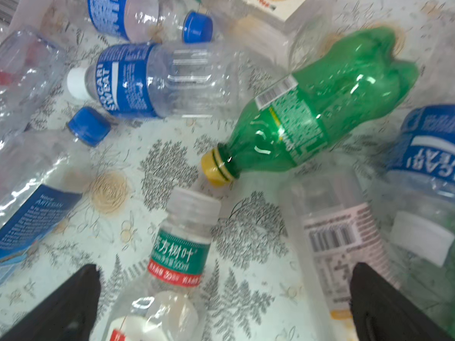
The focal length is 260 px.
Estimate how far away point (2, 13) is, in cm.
26.9
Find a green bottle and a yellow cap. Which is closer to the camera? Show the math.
Green bottle: at (349, 89), depth ≈ 17.0 cm
Yellow cap: at (218, 174), depth ≈ 20.5 cm
Comparison: 17.0 < 20.5
Answer: green bottle
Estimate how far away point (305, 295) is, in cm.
20.0
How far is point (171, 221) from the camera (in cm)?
18.5
